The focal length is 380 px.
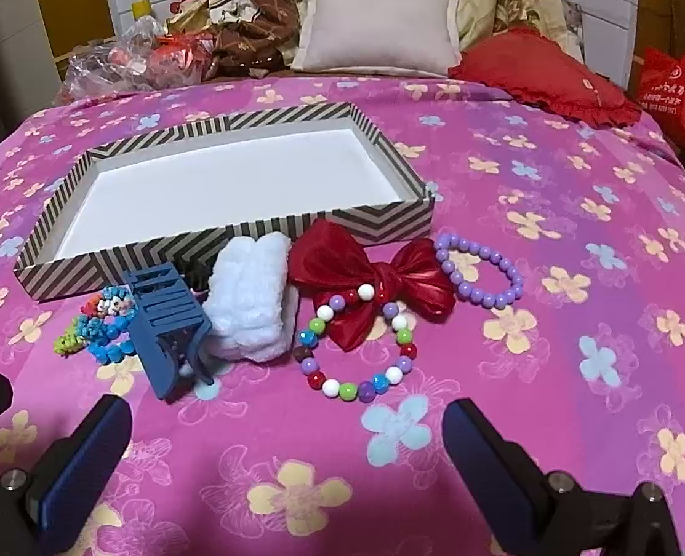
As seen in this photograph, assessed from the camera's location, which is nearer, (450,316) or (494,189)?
(450,316)

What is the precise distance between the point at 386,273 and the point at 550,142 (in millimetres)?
399

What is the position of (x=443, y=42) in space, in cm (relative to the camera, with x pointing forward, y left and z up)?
(75.7, -26.4, 56.0)

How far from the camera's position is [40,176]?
0.424 m

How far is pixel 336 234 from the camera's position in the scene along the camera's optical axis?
23.2cm

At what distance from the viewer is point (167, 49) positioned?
0.773 meters

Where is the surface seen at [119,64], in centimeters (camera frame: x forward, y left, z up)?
(77.8, 58.2, 60.3)

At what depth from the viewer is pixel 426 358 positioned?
0.687ft

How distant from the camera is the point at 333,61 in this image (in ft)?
2.594

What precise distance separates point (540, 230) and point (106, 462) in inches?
13.32

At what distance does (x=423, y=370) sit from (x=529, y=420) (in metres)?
0.069

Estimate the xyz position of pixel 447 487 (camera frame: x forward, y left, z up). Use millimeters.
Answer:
(155, -54, -98)

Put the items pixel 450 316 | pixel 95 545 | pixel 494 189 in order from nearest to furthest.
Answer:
pixel 95 545, pixel 450 316, pixel 494 189

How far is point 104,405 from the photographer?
86 mm

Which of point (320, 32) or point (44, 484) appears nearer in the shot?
point (44, 484)

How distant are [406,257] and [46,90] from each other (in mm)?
1764

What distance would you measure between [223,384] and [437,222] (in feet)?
0.678

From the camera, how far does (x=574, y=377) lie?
19.6cm

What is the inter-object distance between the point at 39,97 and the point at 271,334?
1.806m

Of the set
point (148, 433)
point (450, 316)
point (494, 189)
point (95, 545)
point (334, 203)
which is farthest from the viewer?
point (494, 189)

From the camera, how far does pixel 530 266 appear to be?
266mm

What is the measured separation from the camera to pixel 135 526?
132mm

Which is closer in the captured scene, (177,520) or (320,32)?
(177,520)
